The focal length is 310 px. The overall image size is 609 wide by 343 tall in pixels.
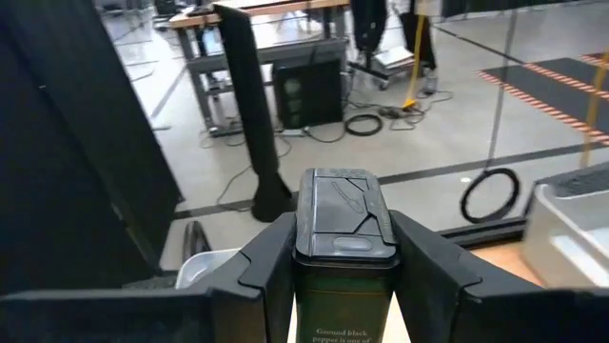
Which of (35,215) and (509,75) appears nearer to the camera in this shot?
(35,215)

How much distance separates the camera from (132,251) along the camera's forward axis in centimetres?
123.5

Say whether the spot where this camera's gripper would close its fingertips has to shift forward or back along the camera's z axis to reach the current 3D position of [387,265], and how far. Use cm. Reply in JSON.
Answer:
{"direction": "back", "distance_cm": 2.5}

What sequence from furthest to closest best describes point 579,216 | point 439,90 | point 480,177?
point 439,90, point 480,177, point 579,216

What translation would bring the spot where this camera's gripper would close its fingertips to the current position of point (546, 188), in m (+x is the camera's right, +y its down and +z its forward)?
(0.220, -0.006, 0.183)

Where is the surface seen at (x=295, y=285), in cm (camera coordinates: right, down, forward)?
(-0.3, 3.3, 9.2)

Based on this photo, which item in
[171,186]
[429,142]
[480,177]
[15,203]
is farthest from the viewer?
[429,142]

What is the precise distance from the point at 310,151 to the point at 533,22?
12.989 ft

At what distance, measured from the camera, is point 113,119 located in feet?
3.975

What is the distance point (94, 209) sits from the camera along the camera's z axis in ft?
3.407

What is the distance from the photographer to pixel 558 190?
31.0 centimetres

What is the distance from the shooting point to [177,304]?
0.035 metres

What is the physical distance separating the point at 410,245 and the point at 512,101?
9.382 feet

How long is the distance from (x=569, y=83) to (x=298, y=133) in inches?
90.98

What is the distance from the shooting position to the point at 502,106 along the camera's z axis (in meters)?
2.351

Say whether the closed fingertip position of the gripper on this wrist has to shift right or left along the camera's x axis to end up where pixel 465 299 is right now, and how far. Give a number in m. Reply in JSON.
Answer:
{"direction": "right", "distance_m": 0.019}

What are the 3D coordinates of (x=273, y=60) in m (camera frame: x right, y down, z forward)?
(-0.243, -0.829, 2.240)

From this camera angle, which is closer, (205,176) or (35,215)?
(35,215)

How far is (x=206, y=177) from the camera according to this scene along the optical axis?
6.583ft

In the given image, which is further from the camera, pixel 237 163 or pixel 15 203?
pixel 237 163

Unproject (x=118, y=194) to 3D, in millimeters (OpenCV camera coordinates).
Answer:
(-719, 77, 1168)

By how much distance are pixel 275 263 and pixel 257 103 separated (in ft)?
4.255

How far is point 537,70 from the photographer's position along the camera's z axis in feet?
9.240

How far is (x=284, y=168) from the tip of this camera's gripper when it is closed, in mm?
1890

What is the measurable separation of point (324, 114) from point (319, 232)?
2.354 meters

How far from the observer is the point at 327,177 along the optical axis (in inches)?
4.76

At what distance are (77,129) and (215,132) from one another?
1.512 meters
